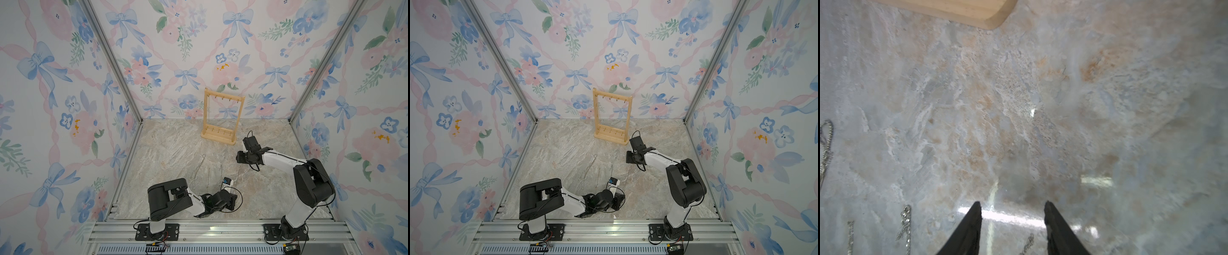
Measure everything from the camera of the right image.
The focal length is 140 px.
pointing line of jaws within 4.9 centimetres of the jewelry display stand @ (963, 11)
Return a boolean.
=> false
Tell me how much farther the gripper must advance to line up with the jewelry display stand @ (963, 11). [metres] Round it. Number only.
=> 0.07
